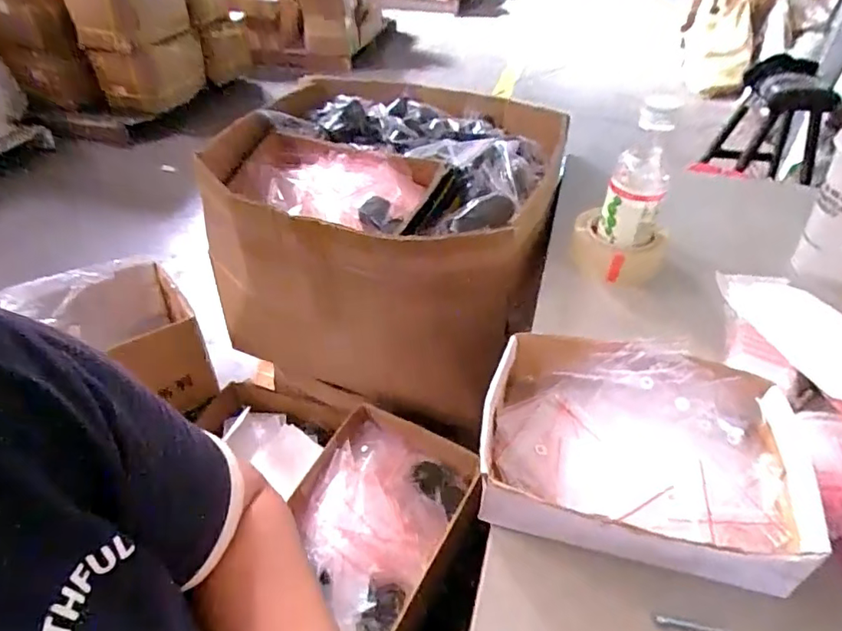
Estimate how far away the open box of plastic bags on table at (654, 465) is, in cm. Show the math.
Edge pixels: (483, 414), (822, 500)
Real size: about 28.7 cm
Apparent size = sqrt((822 - 483)^2 + (500 - 414)^2) = 350 px
Focal length: about 530 px
Distance = focal length * real size / apparent size = 530 * 28.7 / 350 = 43.5 cm
